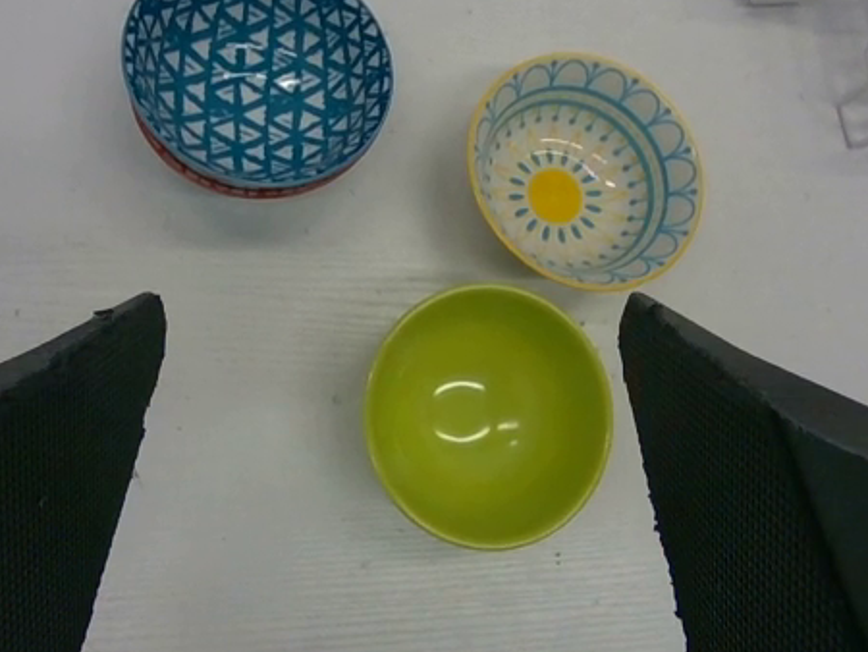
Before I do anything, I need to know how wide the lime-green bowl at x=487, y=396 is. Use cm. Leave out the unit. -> 10.9
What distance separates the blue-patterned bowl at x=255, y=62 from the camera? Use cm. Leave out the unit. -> 37.6
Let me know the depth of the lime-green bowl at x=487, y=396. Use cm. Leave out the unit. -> 36.3
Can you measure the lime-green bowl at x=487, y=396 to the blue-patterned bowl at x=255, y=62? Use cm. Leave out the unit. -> 20.1
